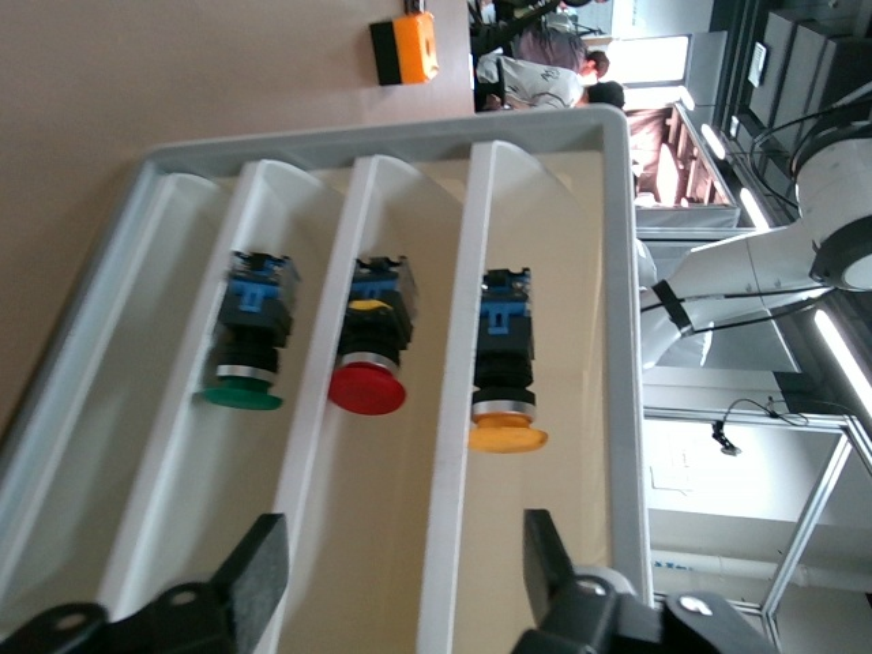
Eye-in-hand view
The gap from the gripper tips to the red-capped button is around 8.8 cm.
